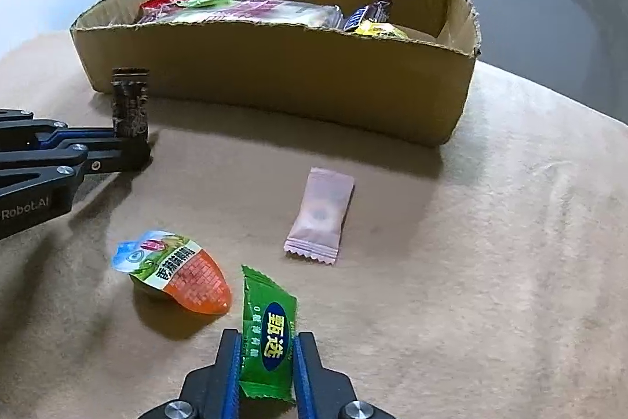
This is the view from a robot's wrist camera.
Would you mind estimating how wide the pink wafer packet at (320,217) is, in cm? I'd put it at 2.1 cm.
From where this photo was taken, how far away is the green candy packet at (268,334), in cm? Roughly 11.3 cm from the viewpoint.
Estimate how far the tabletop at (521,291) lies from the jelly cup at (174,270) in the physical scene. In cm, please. Roughly 14.9 cm.
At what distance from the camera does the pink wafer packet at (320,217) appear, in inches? 6.1 in, roughly.
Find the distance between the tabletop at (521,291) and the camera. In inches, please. It's 5.1 in away.
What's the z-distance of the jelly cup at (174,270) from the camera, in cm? I'd estimate 12.6 cm.
